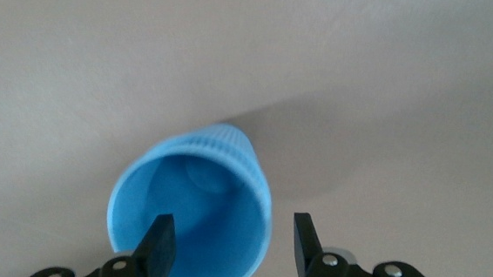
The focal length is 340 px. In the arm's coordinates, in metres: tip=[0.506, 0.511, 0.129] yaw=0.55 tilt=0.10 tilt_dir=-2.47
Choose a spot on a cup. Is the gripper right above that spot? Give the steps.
Cup: pixel (202, 176)
Where the gripper would land: (256, 156)
Gap right in the picture ≈ -0.045 m
Gap up in the picture ≈ -0.014 m
Picture right, in the arm's axes = (cos(yaw), sin(yaw)) = (cos(0.55), sin(0.55)) = (0.853, 0.523)
Picture up, in the arm's axes = (-sin(yaw), cos(yaw)) = (-0.523, 0.853)
Move = gap right × picture right + gap up × picture up = -0.045 × (0.853, 0.523) + (-0.014) × (-0.523, 0.853) = (-0.031, -0.035) m
Goal = tip + move = (0.506, 0.511) + (-0.031, -0.035) = (0.475, 0.476) m
Length of the move = √((-0.031)² + (-0.035)²) = 0.047 m
Lined up (within 0.02 m)? 0.047 ≥ 0.02, so no
